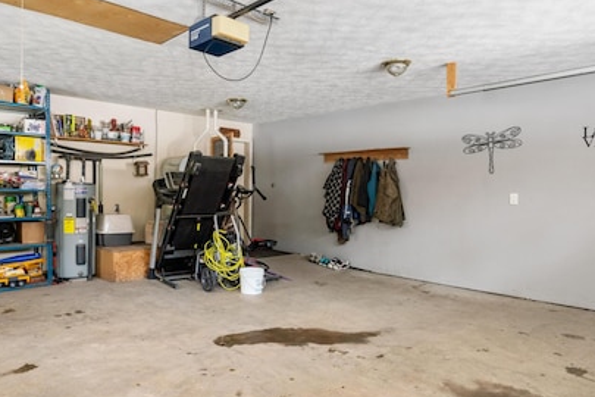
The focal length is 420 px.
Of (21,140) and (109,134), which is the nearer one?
(21,140)

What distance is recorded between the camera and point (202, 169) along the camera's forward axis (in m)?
4.86

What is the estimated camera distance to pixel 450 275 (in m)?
5.64

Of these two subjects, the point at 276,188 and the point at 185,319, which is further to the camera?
the point at 276,188

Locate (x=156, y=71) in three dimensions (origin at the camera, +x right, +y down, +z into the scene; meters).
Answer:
(-1.55, -1.39, 4.48)

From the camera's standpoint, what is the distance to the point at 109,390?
98.6 inches

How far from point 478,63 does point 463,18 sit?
1.27m

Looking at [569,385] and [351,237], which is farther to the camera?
[351,237]

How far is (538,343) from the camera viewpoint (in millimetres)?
3587

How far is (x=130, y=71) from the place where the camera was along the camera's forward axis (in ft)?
14.7

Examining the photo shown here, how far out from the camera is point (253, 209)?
27.4 ft

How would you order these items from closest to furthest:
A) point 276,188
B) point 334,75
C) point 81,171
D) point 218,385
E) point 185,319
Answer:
point 218,385 → point 185,319 → point 334,75 → point 81,171 → point 276,188

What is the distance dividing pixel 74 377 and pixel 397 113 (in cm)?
511

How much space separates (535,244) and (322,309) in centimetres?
260

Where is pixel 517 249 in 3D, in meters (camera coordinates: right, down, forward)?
(2.56, 0.59, 5.09)

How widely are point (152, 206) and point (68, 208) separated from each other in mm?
1748

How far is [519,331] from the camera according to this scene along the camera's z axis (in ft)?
12.7

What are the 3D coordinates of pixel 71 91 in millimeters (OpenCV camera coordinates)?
(-3043, -1432, 5428)

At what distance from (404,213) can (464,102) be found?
5.49 ft

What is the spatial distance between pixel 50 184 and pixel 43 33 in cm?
238

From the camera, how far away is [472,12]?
10.1 feet

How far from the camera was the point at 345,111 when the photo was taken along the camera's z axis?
6730 millimetres

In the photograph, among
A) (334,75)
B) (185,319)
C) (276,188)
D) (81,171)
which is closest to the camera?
(185,319)
